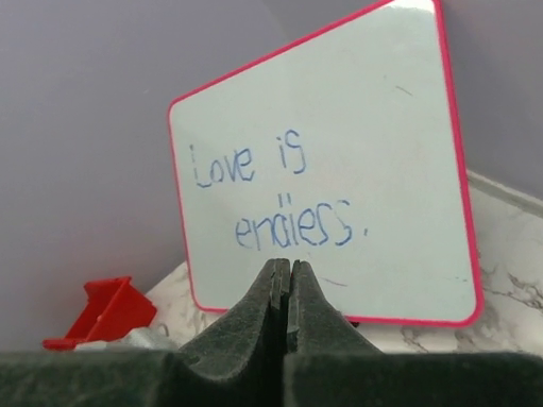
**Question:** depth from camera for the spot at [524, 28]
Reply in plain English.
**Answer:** 13.0 in, roughly.

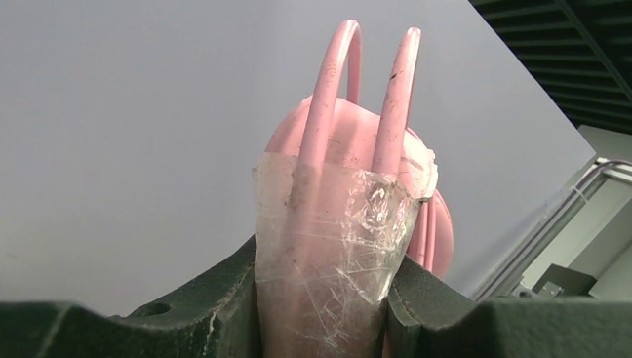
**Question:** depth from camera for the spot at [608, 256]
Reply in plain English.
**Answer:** 105.4 in, roughly.

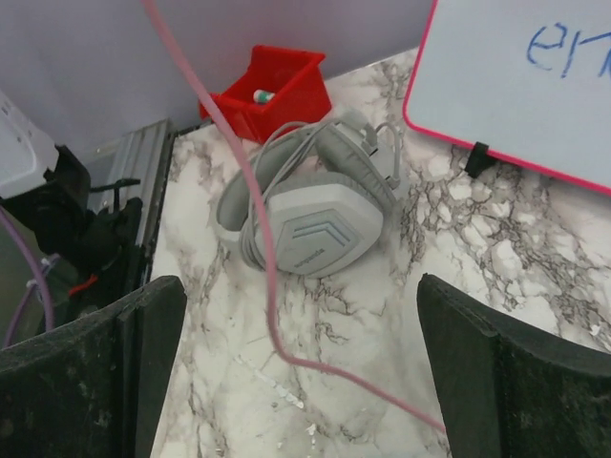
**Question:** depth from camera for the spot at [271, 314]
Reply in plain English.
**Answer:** 15.2 in, roughly.

